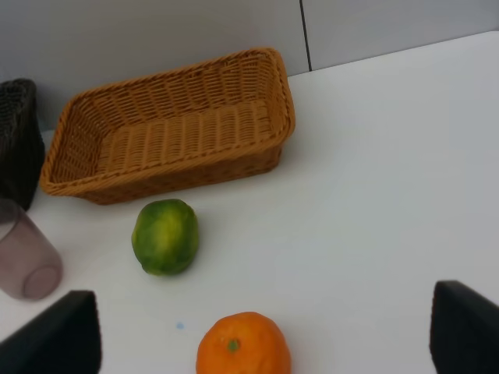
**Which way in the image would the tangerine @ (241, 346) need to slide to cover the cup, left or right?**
left

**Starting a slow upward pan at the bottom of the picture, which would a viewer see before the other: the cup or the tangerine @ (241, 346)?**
the tangerine

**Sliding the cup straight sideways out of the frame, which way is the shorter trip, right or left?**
left

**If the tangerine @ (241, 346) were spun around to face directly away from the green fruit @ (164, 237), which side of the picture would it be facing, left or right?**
right

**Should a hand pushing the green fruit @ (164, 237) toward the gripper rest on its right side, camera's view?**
no

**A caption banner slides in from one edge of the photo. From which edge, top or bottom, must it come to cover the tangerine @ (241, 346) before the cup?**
bottom

